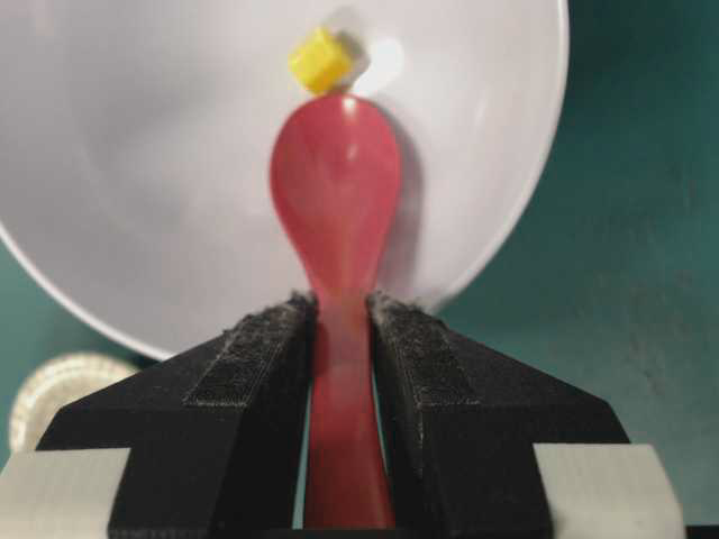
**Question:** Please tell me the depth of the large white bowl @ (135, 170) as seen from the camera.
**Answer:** roughly 22 centimeters

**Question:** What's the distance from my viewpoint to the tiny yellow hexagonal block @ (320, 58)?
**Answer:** roughly 21 centimeters

